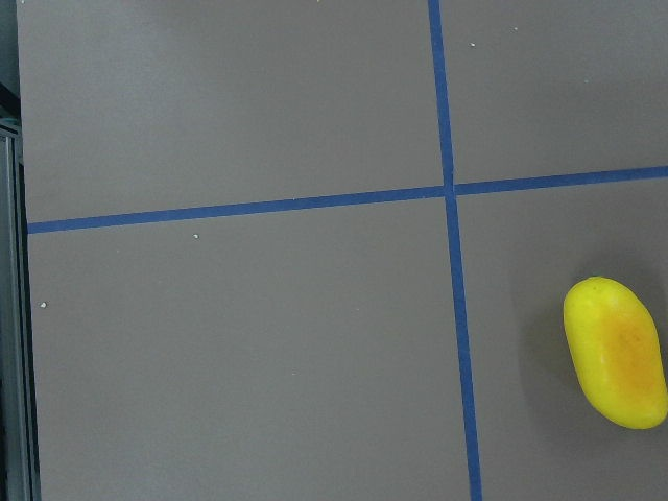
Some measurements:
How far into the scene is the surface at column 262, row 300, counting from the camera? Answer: ~432 mm.
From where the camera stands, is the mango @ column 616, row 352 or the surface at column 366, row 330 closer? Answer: The mango @ column 616, row 352.
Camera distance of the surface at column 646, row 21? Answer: ~411 mm.
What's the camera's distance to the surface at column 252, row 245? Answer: ~435 mm.
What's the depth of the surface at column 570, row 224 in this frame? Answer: ~412 mm.
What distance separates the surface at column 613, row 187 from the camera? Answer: ~409 mm.
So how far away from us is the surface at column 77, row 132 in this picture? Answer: ~452 mm.
